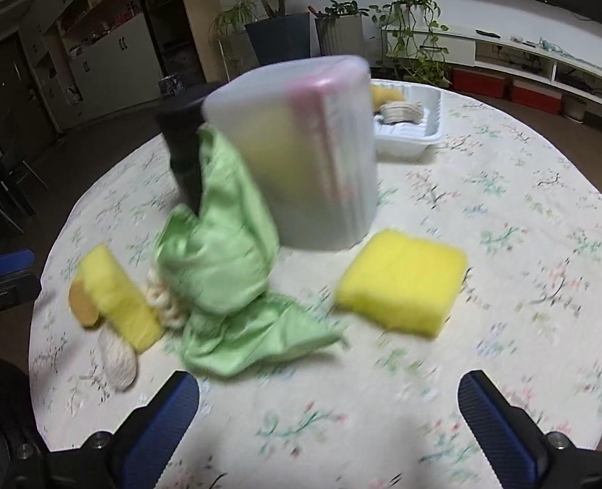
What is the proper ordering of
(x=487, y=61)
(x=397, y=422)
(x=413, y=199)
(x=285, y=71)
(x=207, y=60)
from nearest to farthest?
(x=397, y=422), (x=285, y=71), (x=413, y=199), (x=487, y=61), (x=207, y=60)

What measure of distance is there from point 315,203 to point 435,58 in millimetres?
1755

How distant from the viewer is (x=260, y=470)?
0.432 ft

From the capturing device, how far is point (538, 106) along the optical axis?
1.39 metres

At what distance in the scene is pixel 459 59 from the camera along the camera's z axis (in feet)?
4.54

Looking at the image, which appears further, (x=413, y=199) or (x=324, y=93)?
(x=413, y=199)

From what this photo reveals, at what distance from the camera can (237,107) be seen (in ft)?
0.58

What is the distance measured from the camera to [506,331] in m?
0.16

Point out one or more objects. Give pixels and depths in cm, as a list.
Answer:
- white tray (409, 137): 27.9 cm
- flat yellow sponge (401, 281): 16.9 cm
- green cloth (229, 277): 15.1 cm

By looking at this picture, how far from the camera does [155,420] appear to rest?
0.07 meters

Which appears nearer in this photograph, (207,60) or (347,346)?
(347,346)

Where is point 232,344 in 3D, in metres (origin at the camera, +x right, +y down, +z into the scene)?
(-0.039, 0.055, 0.168)

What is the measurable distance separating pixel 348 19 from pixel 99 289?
1918 mm

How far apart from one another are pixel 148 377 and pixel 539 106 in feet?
7.16

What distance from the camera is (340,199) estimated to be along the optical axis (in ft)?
0.67

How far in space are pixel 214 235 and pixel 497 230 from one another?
208mm

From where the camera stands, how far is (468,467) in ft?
0.36

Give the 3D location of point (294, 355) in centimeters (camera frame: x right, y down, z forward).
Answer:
(-0.4, 5.9, 16.1)
